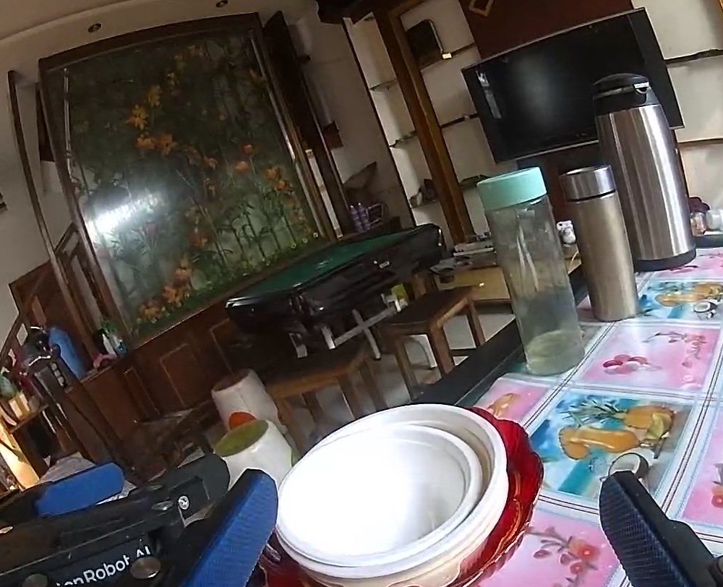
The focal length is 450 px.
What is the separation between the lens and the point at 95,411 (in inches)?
52.55

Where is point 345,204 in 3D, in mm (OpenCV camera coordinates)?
(-144, -753, 3748)

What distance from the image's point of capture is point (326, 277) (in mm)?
1801

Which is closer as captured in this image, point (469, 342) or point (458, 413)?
point (458, 413)

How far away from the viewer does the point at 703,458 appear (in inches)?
8.79

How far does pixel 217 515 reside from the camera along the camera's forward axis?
0.088 m

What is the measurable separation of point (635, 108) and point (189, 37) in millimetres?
3495

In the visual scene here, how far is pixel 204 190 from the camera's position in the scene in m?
3.064

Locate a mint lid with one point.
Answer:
(512, 189)

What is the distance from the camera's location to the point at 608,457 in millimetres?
276

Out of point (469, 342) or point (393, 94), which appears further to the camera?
point (393, 94)

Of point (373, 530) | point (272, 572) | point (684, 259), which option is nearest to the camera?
point (272, 572)

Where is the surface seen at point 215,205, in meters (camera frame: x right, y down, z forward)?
(-1.086, -0.658, 3.118)

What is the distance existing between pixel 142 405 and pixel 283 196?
1.875 metres

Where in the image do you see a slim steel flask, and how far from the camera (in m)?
(600, 243), 0.464 m

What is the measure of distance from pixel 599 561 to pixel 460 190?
3.169m

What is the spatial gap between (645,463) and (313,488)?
9.35 inches

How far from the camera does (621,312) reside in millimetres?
472

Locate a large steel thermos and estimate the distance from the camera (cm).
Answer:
[644,171], 55.0 cm

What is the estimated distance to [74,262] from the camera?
252.1 cm
